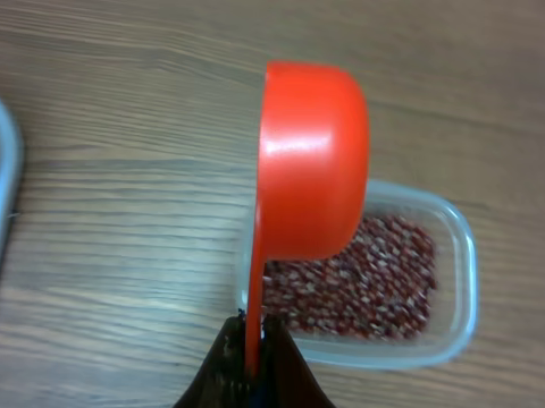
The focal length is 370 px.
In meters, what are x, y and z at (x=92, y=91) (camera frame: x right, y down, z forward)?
(-0.158, -0.099, 0.318)

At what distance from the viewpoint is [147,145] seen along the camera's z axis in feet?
1.029

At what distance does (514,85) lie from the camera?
0.379 m

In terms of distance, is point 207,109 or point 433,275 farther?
point 207,109

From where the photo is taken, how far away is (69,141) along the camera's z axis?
1.003ft

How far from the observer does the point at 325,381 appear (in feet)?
0.960

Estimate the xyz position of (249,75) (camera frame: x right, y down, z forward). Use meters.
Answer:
(-0.022, -0.120, 0.341)

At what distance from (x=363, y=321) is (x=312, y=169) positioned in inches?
8.29

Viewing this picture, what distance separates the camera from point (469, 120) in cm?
36.2

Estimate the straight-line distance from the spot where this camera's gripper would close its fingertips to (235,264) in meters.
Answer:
0.211

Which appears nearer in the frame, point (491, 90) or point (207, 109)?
point (207, 109)

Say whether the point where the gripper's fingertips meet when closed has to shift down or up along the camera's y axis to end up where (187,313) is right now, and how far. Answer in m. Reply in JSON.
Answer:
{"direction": "down", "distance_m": 0.052}

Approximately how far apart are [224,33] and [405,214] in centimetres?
23.4

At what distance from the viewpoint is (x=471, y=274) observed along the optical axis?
0.249m

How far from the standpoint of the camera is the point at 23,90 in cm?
31.0

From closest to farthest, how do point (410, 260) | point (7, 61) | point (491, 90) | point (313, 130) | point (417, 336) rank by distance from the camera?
point (313, 130)
point (417, 336)
point (410, 260)
point (7, 61)
point (491, 90)

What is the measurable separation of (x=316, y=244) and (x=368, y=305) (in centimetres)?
19.4

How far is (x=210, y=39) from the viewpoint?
1.128 feet

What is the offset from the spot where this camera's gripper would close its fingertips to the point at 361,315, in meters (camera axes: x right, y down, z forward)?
(0.067, 0.047, 0.175)

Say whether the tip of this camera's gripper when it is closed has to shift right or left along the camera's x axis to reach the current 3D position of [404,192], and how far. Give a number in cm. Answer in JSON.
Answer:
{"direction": "right", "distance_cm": 9.3}

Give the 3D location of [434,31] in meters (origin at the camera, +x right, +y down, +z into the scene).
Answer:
(0.166, -0.178, 0.380)

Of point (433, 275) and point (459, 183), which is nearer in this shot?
point (433, 275)

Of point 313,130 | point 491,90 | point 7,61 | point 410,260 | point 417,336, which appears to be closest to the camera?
point 313,130

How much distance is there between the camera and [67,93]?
31.4 centimetres

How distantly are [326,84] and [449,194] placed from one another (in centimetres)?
28.8

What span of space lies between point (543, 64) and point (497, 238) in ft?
0.663

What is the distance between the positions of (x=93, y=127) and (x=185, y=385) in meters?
0.225
